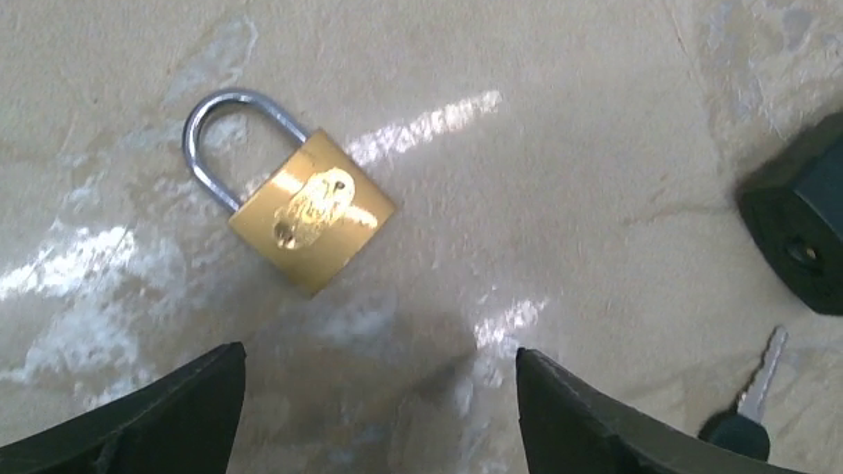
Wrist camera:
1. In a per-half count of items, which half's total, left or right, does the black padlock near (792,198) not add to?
left
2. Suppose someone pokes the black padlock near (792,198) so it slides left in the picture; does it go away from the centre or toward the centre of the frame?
toward the centre
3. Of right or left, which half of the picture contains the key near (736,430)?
right
